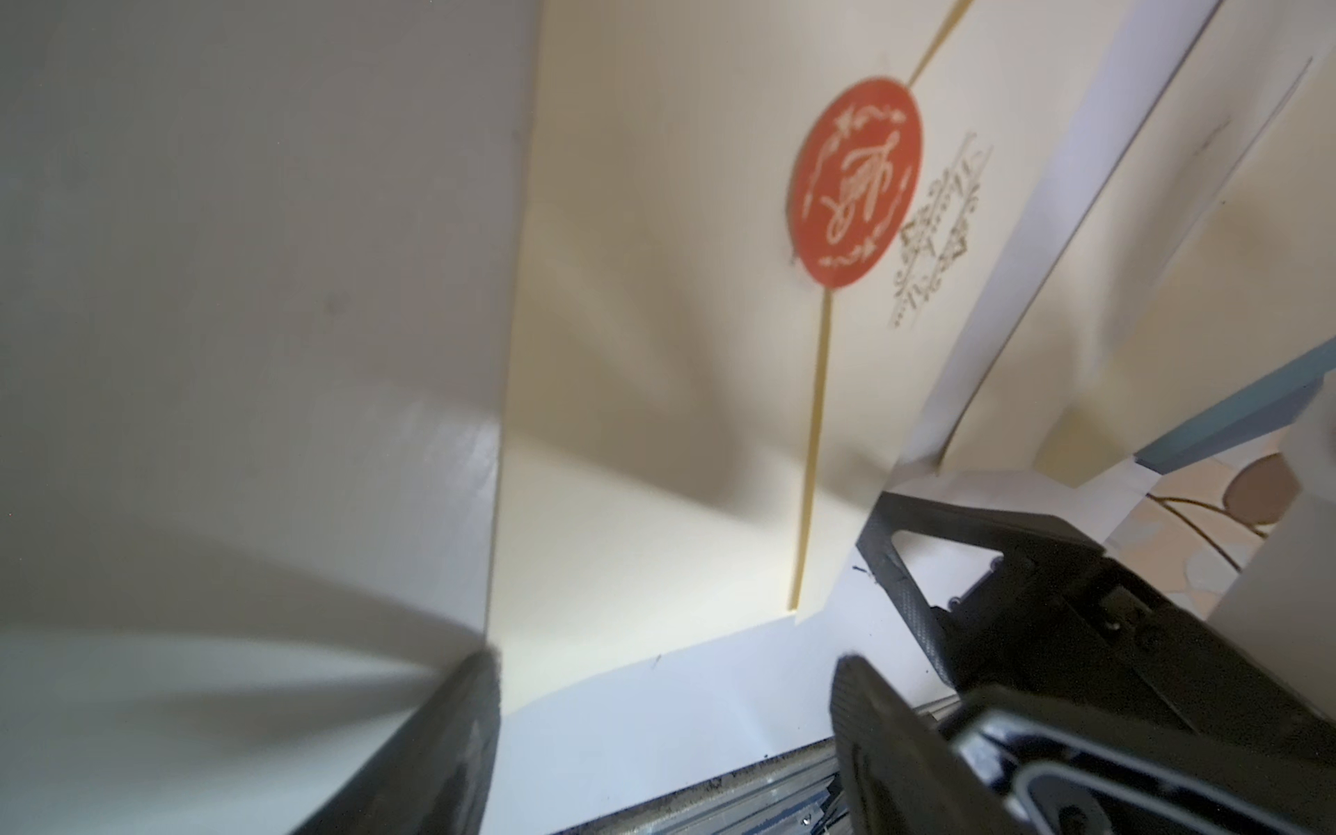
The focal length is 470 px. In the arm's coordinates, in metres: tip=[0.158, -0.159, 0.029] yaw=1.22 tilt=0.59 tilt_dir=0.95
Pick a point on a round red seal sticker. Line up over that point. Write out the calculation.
Round red seal sticker: at (856, 169)
Going straight down, the gripper lands at: (616, 596)
Error right in the image ≈ 0.053 m
Error up in the image ≈ 0.081 m
Image right, in the arm's axes = (cos(yaw), sin(yaw)) = (cos(1.22), sin(1.22)) = (0.344, 0.939)
Image up, in the arm's axes = (-sin(yaw), cos(yaw)) = (-0.939, 0.344)
Move = error right · image right + error up · image up = 0.053 · (0.344, 0.939) + 0.081 · (-0.939, 0.344) = (-0.058, 0.078) m
New position = tip + move = (0.158, -0.159) + (-0.058, 0.078) = (0.100, -0.081) m
Length of the move = √((-0.058)² + 0.078²) = 0.097 m
Lined up to begin with (within 0.02 m)? 0.097 ≥ 0.02, so no
